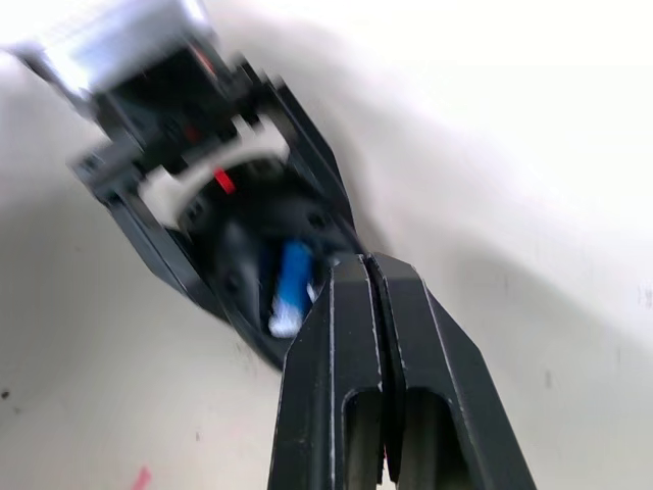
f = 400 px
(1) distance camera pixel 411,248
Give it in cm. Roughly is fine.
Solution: ~18cm
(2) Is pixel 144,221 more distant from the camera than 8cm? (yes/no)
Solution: yes
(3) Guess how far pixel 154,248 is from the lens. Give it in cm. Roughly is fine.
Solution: ~15cm
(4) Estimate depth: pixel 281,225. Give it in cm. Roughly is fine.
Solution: ~16cm
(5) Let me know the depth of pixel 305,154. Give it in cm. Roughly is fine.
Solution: ~17cm
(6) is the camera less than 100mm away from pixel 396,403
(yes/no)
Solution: yes
